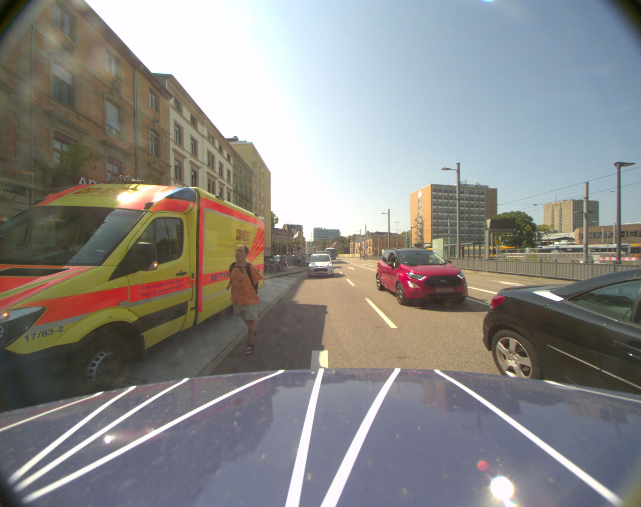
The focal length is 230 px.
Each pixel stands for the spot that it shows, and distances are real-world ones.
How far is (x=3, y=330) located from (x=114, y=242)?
2.48 meters

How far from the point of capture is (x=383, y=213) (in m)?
38.6

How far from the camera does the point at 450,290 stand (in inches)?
217

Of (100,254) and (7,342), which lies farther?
(100,254)

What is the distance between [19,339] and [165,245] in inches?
76.4

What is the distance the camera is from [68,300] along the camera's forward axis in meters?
2.07

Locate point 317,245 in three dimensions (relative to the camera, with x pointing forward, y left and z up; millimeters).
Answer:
(67976, 1403, 3152)

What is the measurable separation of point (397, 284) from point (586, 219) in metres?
23.3

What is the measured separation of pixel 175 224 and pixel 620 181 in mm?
14462

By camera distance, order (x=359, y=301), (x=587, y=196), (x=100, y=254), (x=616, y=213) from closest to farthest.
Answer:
(x=100, y=254)
(x=359, y=301)
(x=616, y=213)
(x=587, y=196)

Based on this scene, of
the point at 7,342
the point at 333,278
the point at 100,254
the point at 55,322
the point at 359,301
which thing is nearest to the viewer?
the point at 7,342

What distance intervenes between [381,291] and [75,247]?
27.0ft

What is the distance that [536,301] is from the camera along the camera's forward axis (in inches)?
102

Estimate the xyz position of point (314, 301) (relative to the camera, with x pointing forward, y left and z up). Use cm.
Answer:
(783, 26, -157)

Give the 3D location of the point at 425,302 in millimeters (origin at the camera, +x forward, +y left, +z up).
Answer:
(5611, -2587, -1148)

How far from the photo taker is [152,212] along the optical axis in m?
3.07

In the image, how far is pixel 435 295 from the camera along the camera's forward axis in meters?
5.56

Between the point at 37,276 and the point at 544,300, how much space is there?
213 inches

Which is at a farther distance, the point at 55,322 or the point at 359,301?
the point at 359,301

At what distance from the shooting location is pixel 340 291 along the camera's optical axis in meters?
9.61

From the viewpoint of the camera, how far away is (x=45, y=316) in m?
1.91

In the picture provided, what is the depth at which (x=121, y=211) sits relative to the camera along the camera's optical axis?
2.98 m

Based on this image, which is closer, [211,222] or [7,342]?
[7,342]
